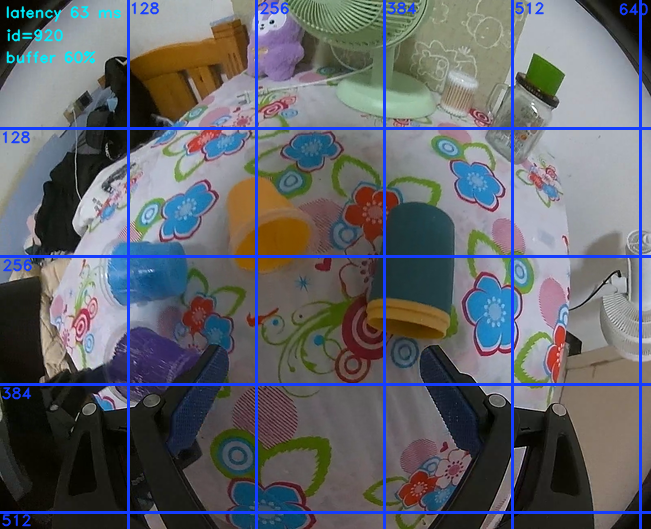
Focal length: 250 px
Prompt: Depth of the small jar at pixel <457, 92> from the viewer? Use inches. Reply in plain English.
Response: About 11.1 inches from the camera.

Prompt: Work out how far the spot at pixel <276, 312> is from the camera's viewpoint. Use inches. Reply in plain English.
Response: Around 8.8 inches.

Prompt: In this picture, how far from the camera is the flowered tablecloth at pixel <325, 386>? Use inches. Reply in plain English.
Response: I'd say 7.8 inches.

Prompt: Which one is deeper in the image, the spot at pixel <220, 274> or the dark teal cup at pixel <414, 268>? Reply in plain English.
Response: The spot at pixel <220, 274> is the more distant one.

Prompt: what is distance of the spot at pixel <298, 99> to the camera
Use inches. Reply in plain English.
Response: Somewhere near 13.7 inches.

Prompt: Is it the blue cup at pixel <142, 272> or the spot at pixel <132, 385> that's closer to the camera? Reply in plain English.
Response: The closer one is the spot at pixel <132, 385>.

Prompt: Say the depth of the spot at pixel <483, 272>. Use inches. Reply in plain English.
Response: Estimated at 8.8 inches.

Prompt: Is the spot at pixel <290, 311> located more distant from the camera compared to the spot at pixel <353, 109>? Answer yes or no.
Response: no

